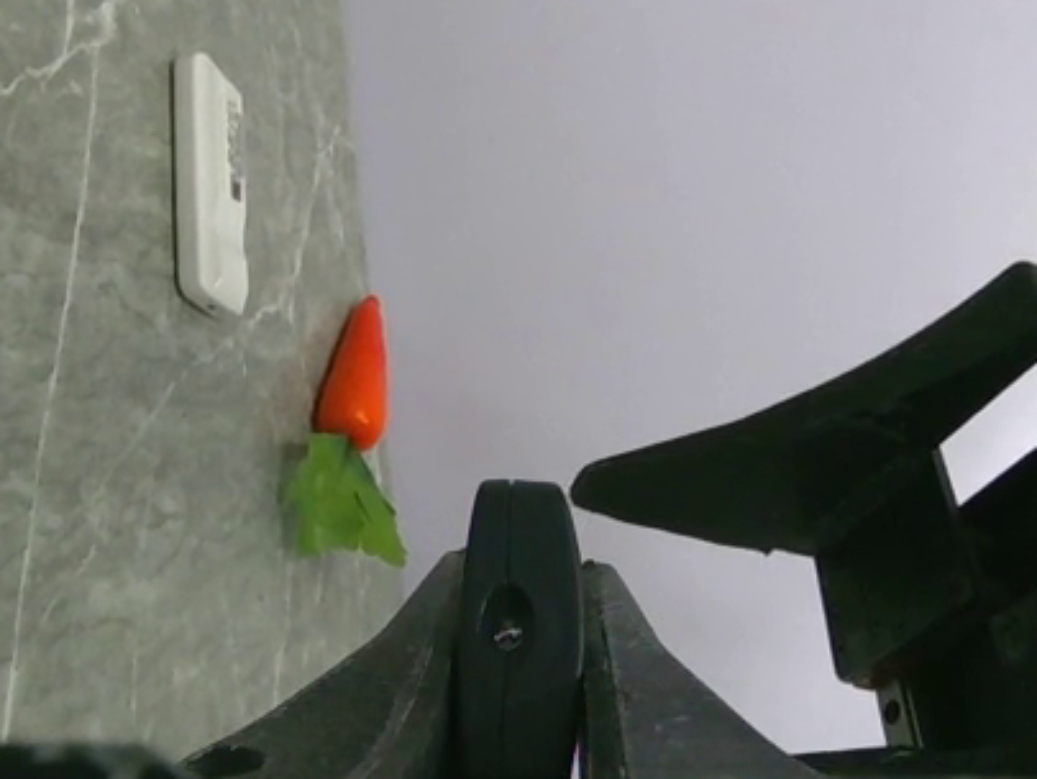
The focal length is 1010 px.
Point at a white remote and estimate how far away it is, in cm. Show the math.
Position in the image: (211, 183)
Edge pixels: (205, 54), (213, 313)
Apparent span = √((213 - 205)² + (313 - 54)²) = 259 px
Real span ≈ 13.5 cm
Depth = focal length · real span / apparent span = 1010 · 13.5 / 259 = 52.6 cm
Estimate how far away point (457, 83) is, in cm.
84.6
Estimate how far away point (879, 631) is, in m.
0.25
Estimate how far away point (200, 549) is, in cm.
48.3
